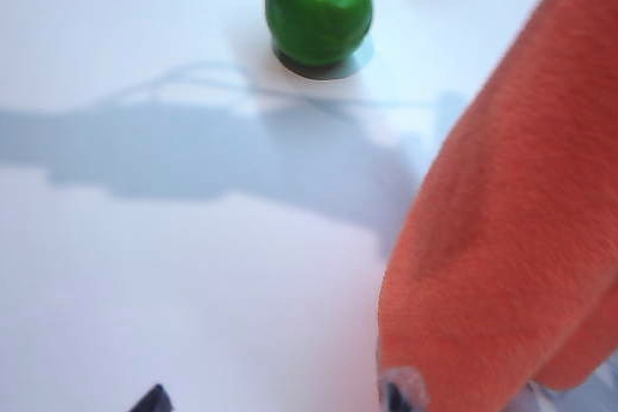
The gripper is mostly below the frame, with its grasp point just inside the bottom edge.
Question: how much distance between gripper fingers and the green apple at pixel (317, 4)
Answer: 317mm

